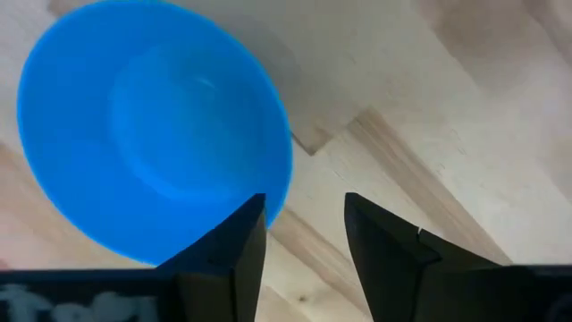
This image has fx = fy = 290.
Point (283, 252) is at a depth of 7.7 inches.
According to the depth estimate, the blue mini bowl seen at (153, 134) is 6.7 inches from the camera.
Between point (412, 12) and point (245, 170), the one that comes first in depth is point (412, 12).
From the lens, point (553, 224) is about 6.8 inches away.
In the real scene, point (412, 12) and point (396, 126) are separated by 2.2 inches, point to point.
